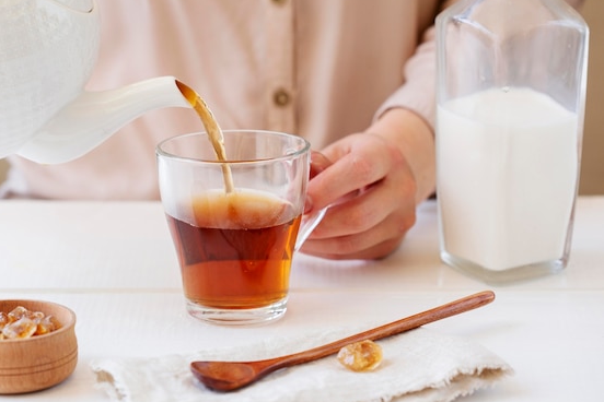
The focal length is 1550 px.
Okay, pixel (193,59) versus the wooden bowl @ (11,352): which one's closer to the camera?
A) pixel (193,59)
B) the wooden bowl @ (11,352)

B) the wooden bowl @ (11,352)

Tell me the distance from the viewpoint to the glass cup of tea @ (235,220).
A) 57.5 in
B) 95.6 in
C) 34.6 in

C) 34.6 in

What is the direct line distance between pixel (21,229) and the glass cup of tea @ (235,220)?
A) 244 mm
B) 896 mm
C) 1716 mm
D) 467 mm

A) 244 mm

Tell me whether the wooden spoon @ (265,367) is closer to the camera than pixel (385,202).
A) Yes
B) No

A) Yes

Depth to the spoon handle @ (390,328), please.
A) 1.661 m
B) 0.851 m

B) 0.851 m

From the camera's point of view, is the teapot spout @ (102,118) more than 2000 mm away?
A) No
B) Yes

A) No

